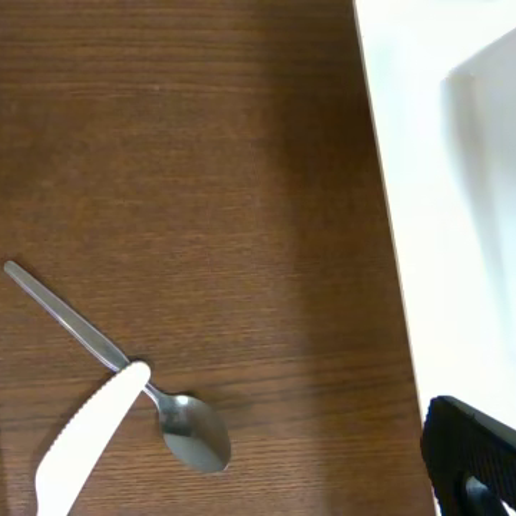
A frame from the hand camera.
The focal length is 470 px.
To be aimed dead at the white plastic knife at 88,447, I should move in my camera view down.
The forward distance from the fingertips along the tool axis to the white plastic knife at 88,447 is 86 mm.
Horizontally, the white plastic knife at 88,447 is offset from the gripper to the left.
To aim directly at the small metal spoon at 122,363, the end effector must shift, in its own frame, down.
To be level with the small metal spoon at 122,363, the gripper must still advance 109 mm.
